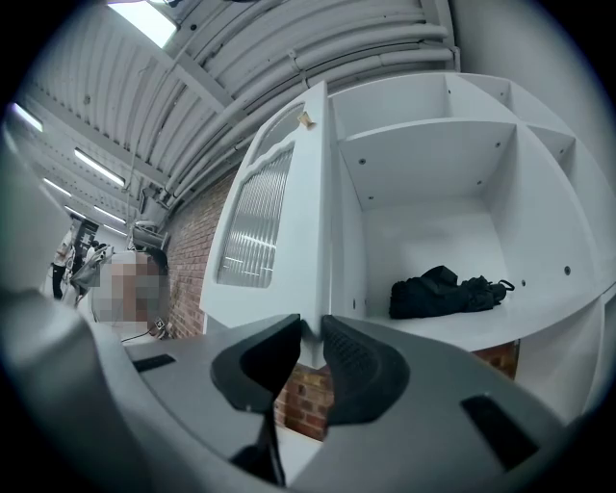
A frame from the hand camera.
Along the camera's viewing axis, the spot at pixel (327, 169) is 15.5 cm out.
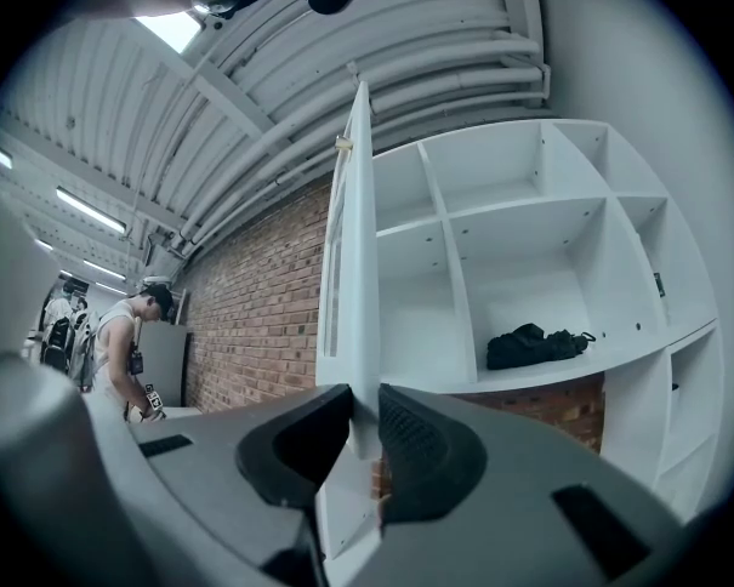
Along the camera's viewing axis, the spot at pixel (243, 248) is 138.5 cm out.
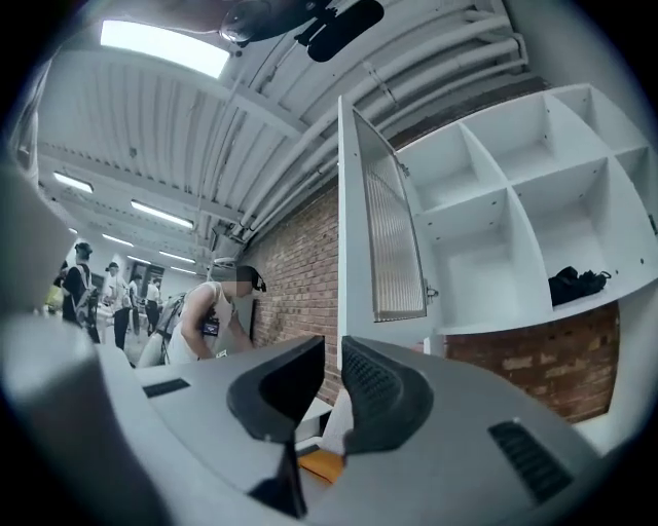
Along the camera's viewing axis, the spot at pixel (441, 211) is 36.4 cm out.
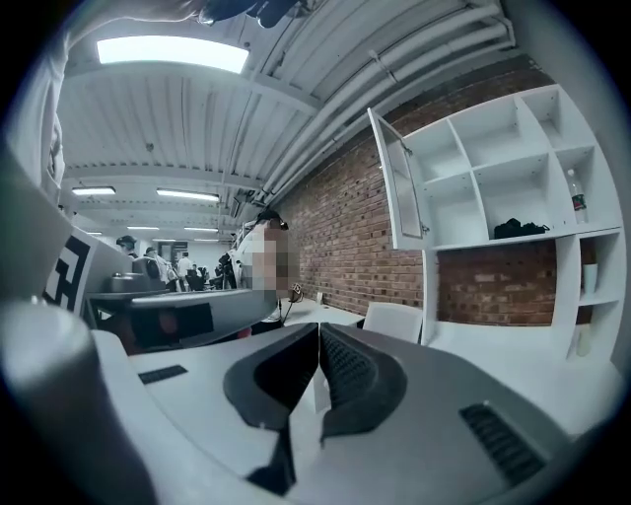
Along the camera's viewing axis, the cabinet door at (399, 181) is 52.5 cm out.
